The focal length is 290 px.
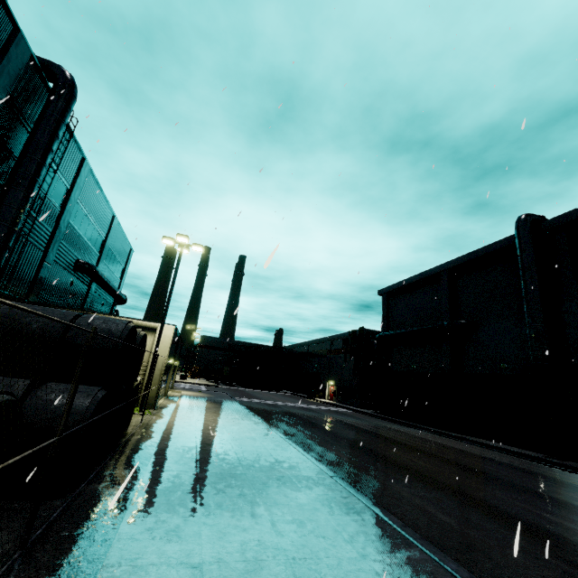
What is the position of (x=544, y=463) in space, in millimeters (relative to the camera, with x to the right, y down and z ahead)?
(14332, 9817, 16234)

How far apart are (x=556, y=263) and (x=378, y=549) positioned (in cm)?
2364

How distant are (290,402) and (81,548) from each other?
1387 inches

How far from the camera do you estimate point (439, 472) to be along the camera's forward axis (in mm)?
11570

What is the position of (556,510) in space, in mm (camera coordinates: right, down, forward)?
(8194, 6785, 8844)

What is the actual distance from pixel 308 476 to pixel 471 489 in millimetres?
6206

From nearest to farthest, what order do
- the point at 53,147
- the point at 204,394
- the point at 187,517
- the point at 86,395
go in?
the point at 187,517 → the point at 86,395 → the point at 53,147 → the point at 204,394

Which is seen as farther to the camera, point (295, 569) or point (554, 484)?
point (554, 484)

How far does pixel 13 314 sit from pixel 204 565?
7020 millimetres

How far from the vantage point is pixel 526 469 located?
1445 cm

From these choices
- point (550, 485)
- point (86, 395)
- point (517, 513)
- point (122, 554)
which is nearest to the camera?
point (122, 554)

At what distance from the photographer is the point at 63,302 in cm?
2100

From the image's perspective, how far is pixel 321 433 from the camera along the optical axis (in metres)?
17.0

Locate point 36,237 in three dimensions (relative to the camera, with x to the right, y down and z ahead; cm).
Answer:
(-1426, -288, 1633)

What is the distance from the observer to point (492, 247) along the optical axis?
968 inches

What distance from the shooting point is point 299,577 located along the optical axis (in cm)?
394

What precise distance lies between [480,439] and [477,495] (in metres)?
15.8

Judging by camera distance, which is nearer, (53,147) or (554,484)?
(554,484)

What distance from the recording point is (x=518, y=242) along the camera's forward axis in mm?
21312

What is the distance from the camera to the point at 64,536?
4.40 metres

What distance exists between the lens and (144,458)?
346 inches

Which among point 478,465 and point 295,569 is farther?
point 478,465

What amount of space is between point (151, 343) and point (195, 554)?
51.2ft
